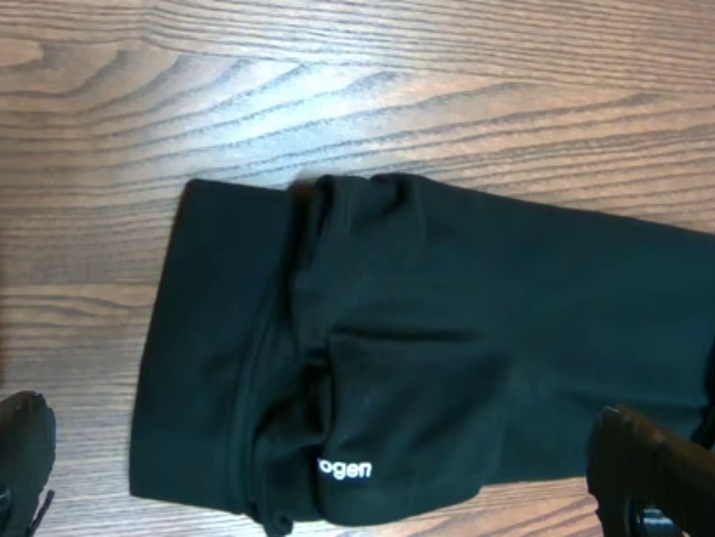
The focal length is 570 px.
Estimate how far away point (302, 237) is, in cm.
31.6
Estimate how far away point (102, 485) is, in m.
0.312
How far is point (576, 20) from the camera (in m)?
0.353
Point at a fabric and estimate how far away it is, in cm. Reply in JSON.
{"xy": [410, 321], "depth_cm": 33.6}
